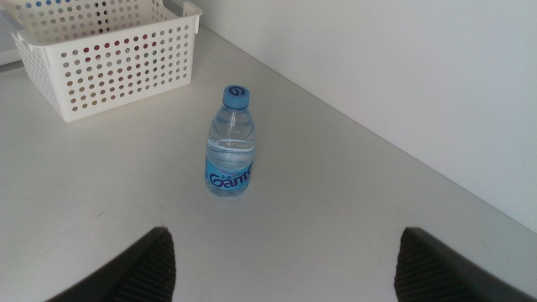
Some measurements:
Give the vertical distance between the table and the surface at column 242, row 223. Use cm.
0.0 centimeters.

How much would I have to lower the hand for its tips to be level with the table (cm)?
32.8 centimeters.

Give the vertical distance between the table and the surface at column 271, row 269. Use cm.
0.0 centimeters.

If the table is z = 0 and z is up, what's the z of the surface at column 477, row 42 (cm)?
23.3 centimeters.

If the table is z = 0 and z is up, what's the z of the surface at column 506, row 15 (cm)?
28.0 centimeters.

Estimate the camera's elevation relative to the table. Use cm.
42.9 centimeters.

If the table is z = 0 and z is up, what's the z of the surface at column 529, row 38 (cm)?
26.5 centimeters.

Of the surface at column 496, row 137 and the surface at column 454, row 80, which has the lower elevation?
The surface at column 496, row 137.

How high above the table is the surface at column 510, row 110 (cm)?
16.7 centimeters.

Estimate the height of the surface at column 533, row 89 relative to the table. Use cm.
20.9 centimeters.

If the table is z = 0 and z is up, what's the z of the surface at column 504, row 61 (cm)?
22.5 centimeters.

